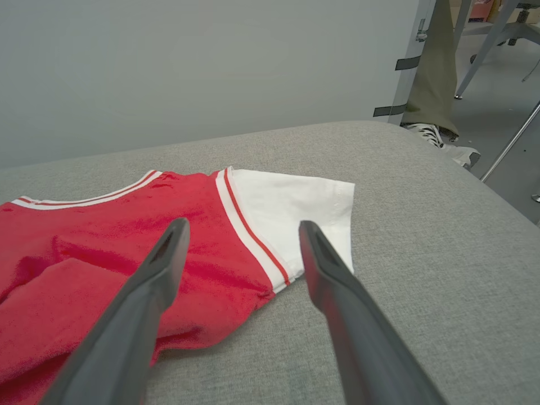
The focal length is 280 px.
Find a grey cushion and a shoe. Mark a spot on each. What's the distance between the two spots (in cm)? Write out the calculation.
Grey cushion: pixel (483, 293), depth ~ 19.4 cm
Shoe: pixel (466, 153), depth ~ 69.6 cm
Gap in the image plane ~ 45.7 cm
Depth gap = 69.6 - 19.4 = 50.2 cm
Distance = sqrt(gap in the image plane**2 + depth gap**2) = sqrt(45.7**2 + 50.2**2) = 67.9 cm
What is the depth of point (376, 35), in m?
0.493
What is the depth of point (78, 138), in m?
0.553
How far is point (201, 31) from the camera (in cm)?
46.1
